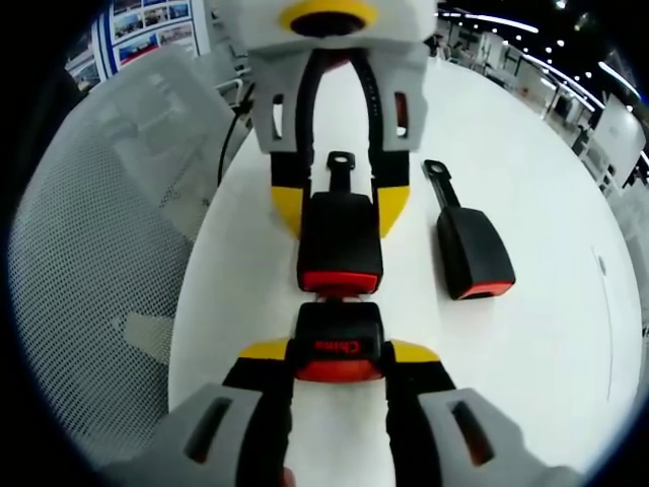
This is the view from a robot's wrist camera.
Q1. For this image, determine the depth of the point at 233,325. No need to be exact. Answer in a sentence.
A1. That's 0.13 meters.

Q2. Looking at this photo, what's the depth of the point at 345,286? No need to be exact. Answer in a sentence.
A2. I'd estimate 0.13 meters.

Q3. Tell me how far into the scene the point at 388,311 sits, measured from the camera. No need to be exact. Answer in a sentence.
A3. It's roughly 0.14 meters from the lens.

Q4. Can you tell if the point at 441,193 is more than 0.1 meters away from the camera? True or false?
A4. true

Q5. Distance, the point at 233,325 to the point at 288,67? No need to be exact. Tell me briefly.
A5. Roughly 0.16 meters.

